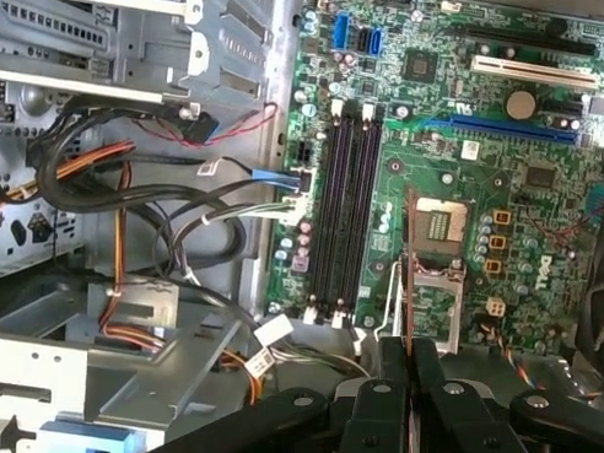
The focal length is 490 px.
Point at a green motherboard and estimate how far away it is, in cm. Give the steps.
Location: (476, 107)
Opposite edges: (286, 146), (602, 199)
Apparent span = √((602 − 286)² + (199 − 146)²) = 320 px
Physical span ≈ 23.2 cm
Depth = focal length × physical span ÷ apparent span = 490 × 23.2 ÷ 320 = 35.5 cm
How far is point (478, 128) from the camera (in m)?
0.344
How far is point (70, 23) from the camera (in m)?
0.296
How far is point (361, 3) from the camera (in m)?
0.332
